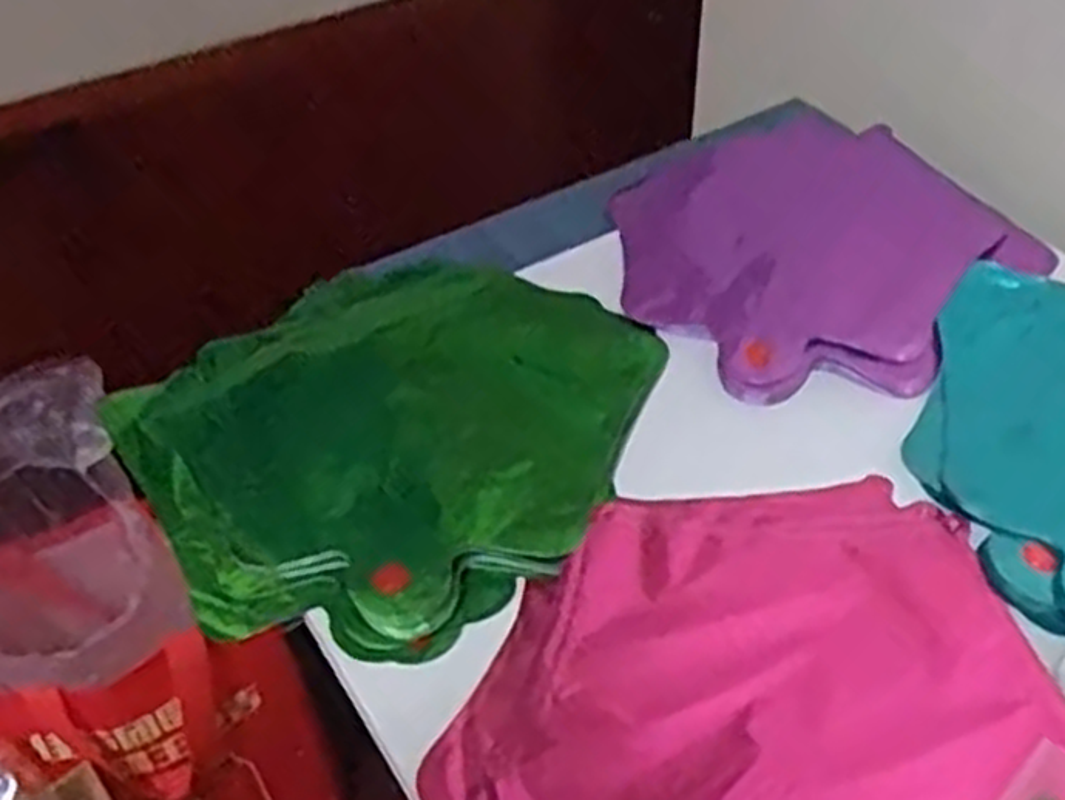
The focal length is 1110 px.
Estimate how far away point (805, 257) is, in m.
0.654
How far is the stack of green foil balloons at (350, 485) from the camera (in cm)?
56.3
